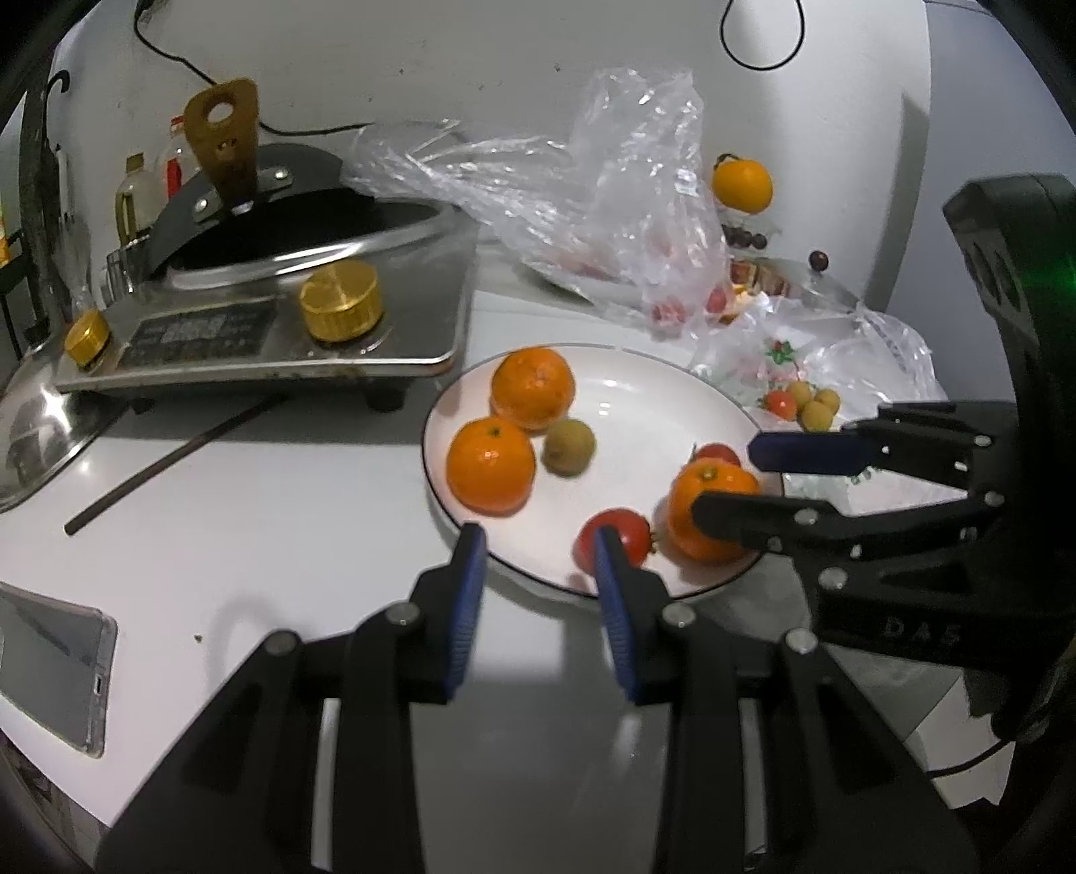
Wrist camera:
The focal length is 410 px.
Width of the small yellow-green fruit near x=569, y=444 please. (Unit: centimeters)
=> It's about 2.5 centimeters across.
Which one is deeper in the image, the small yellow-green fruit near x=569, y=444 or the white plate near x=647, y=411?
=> The farther one is the white plate.
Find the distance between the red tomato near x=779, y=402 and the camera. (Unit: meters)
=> The camera is 0.260 meters from the red tomato near x=779, y=402.
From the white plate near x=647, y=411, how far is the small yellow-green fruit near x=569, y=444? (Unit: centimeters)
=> Roughly 7.4 centimeters in a straight line.
